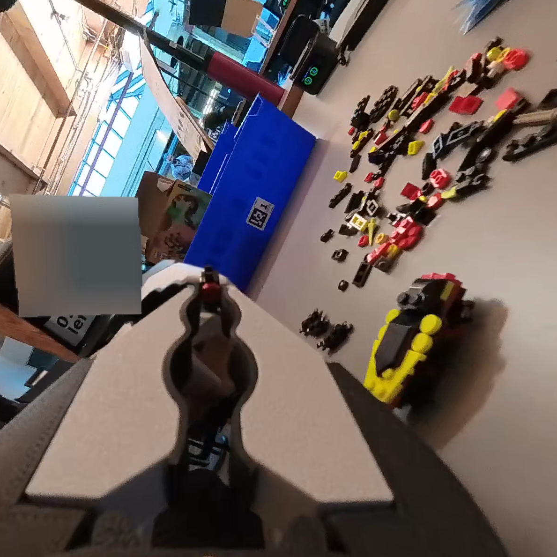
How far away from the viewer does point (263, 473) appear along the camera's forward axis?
0.07 meters

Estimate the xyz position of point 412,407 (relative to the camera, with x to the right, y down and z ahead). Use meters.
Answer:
(0.056, 0.058, 0.173)

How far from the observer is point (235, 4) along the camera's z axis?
264.1cm

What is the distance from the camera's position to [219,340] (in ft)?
0.82

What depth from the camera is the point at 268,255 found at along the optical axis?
53.8 centimetres

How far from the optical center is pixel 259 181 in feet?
1.83

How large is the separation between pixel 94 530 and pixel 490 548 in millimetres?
61

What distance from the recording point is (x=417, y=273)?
22.0cm

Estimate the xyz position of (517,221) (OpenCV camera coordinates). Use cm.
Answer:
(9.4, -2.1, 17.8)

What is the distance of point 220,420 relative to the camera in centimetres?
26.0

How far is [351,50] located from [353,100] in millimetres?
183

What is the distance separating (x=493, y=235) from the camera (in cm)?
18.6

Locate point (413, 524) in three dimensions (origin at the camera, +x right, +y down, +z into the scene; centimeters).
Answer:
(2.1, 4.0, 6.1)

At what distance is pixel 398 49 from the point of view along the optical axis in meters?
0.43
